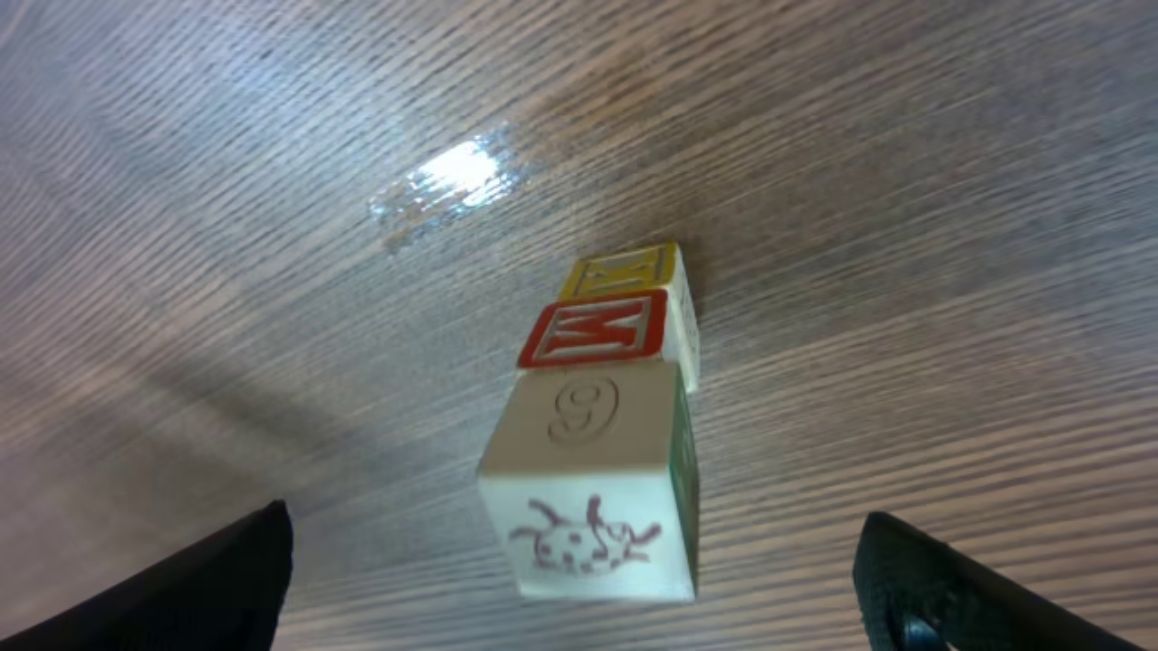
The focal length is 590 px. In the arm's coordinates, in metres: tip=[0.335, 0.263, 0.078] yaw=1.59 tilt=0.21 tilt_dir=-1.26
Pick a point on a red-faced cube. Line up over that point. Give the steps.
Red-faced cube: pixel (608, 328)
Where the gripper would land: (572, 539)
Gap right in the image: about -0.001 m
Gap up in the image: about 0.017 m
Image right, in the arm's axes = (cos(yaw), sin(yaw)) = (cos(1.59), sin(1.59)) = (-0.019, 1.000)
Image up, in the arm's axes = (-sin(yaw), cos(yaw)) = (-1.000, -0.019)
Move = gap right * image right + gap up * image up = -0.001 * (-0.019, 1.000) + 0.017 * (-1.000, -0.019) = (-0.017, -0.001) m
New position = tip + move = (0.335, 0.263) + (-0.017, -0.001) = (0.318, 0.262) m
Distance to move = sqrt((-0.017)^2 + (-0.001)^2) = 0.017 m
Already lined up (within 0.02 m)? 0.017 < 0.02, so yes
